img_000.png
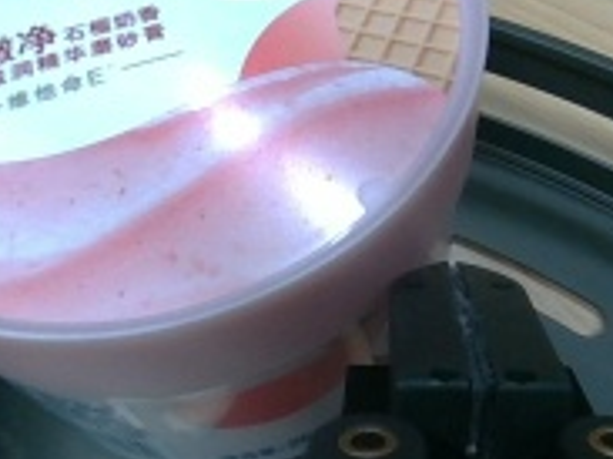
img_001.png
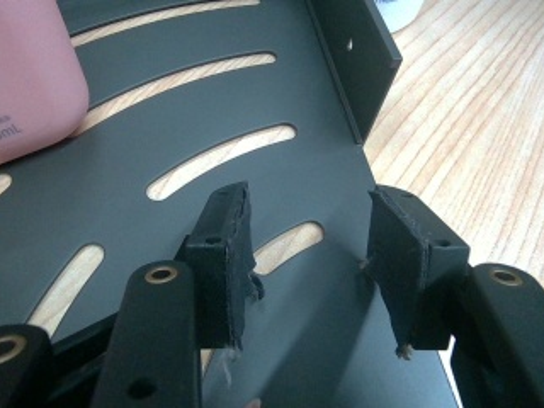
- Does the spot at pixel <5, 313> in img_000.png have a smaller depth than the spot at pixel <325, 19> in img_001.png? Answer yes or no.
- Yes.
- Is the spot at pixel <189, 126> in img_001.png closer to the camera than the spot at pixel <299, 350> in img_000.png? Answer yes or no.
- No.
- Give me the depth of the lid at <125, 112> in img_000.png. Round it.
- 0.09 metres.
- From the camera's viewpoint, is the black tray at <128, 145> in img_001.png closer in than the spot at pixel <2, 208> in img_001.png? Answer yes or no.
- No.
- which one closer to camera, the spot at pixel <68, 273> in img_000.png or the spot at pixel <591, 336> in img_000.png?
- The spot at pixel <68, 273> in img_000.png.
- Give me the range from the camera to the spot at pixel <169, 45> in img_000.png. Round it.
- 0.10 metres.
